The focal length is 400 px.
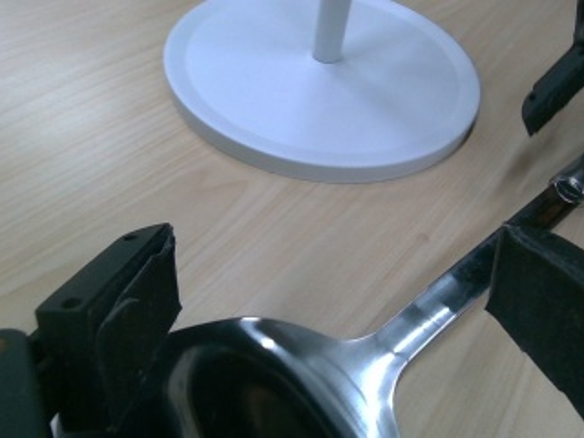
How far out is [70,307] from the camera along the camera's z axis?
0.065 meters

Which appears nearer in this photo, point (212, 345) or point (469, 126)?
point (212, 345)

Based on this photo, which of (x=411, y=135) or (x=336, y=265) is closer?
(x=336, y=265)

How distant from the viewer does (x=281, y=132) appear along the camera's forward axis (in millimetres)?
218

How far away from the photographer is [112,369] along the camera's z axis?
0.068m

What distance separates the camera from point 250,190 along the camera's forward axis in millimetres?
206

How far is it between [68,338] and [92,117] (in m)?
0.200

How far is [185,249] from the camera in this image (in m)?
0.182

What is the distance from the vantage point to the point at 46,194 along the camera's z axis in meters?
0.195

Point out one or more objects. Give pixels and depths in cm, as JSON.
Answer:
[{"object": "steel ladle", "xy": [274, 384], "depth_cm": 14.3}]

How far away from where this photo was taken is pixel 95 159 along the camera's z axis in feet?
0.691

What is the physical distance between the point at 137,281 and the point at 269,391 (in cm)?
8.5

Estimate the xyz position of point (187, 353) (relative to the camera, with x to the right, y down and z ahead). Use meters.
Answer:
(-0.038, 0.048, 0.142)

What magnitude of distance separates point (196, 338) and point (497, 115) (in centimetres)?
23.6

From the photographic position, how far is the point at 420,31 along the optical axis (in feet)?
0.981

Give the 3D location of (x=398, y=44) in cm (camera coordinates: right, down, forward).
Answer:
(7.8, -12.7, 28.6)

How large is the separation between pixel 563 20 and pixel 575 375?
1.335 feet

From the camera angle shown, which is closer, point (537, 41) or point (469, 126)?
point (469, 126)
